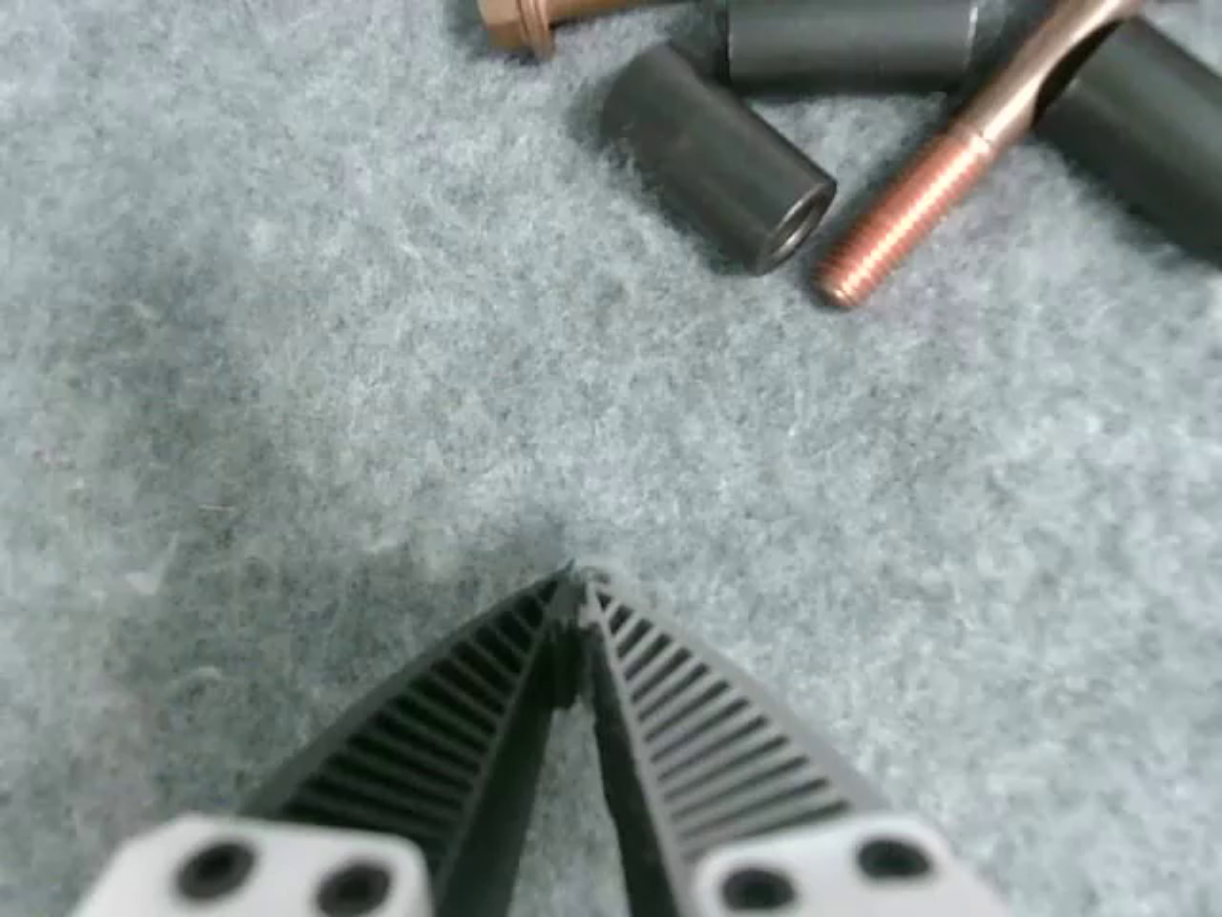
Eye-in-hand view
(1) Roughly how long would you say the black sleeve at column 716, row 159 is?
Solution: That's around 37 millimetres.
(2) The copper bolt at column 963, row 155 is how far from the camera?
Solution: Depth: 120 millimetres.
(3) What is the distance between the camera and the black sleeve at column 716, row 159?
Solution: Looks like 124 millimetres.
